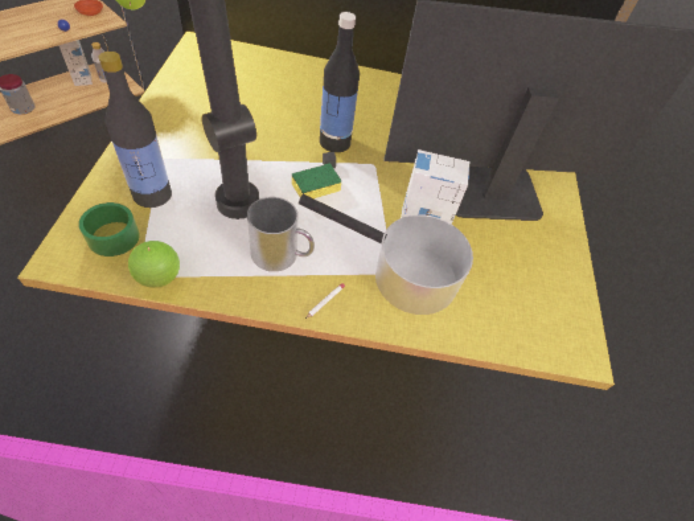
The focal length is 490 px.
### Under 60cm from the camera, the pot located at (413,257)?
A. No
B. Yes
A

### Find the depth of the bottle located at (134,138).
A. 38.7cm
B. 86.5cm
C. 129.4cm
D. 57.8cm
B

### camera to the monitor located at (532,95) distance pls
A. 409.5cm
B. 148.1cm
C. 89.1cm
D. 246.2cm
C

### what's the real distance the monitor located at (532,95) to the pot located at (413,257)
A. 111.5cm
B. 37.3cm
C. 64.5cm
B

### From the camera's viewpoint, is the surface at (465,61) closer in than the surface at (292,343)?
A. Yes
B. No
A

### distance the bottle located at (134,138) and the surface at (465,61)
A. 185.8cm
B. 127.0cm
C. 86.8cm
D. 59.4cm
D

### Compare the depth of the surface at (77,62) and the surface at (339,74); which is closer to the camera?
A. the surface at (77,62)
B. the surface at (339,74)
B

